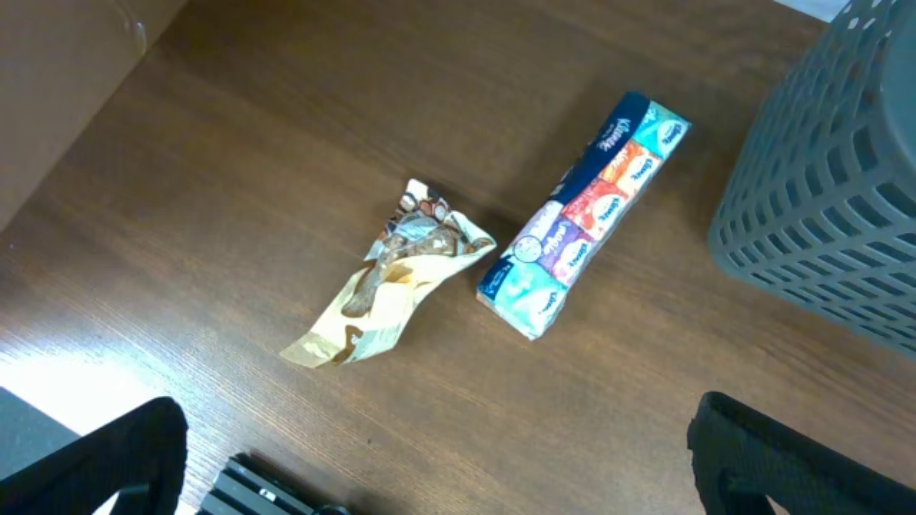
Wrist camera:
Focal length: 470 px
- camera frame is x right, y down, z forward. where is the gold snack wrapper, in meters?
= (-0.026, -0.014, 0.437)
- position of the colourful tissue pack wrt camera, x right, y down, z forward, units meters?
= (0.064, 0.019, 0.420)
